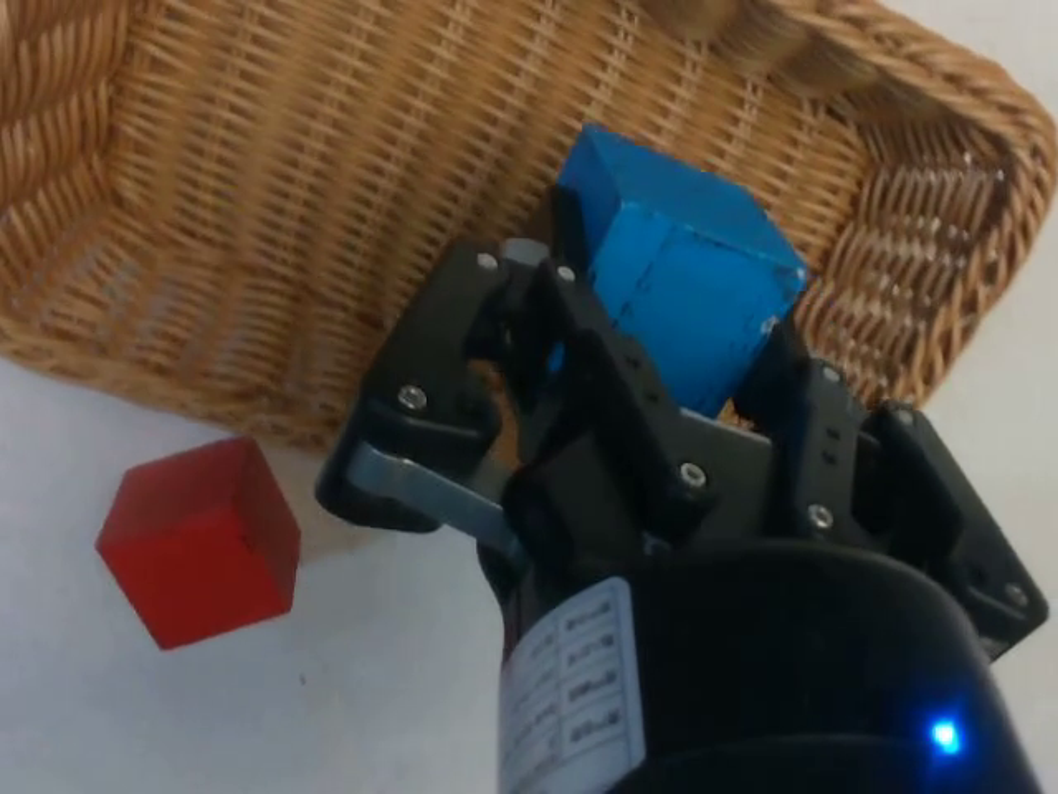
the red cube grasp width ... 6.9 centimetres
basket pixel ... (298,214)
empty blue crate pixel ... no empty blue crate visible
